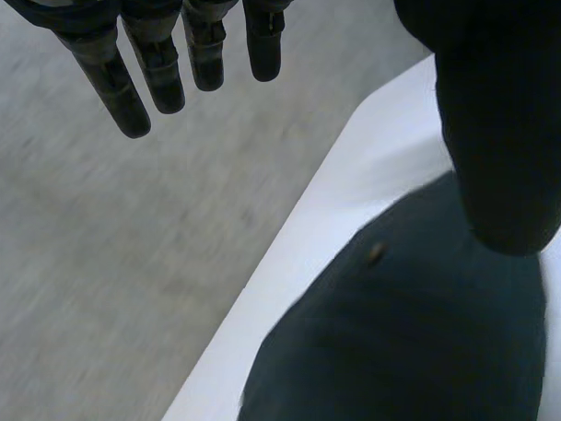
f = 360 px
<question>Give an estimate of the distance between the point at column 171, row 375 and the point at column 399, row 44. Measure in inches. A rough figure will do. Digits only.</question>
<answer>39</answer>
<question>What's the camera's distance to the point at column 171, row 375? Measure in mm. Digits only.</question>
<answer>589</answer>
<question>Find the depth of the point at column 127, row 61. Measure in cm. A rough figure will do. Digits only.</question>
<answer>65</answer>
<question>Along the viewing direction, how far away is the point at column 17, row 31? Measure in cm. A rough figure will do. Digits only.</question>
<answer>57</answer>
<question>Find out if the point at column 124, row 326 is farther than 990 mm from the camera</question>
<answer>no</answer>
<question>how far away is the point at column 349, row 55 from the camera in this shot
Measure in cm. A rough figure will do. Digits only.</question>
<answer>91</answer>
